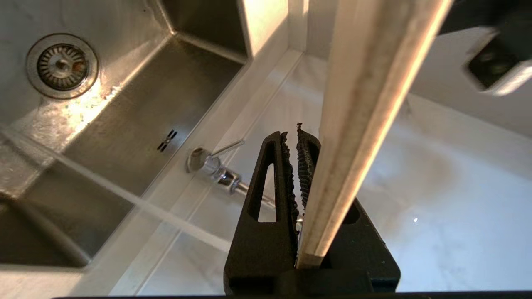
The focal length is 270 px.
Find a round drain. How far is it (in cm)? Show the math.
Location: (61, 62)
Edge pixels: (62, 34), (62, 99)
Span in pixels = 99 - 34 = 65 px
Physical span ≈ 11.3 cm
Distance = focal length * physical span / span in pixels = 270 * 11.3 / 65 = 46.9 cm
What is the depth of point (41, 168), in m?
0.501
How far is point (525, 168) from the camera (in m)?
0.560
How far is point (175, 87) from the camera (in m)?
0.582
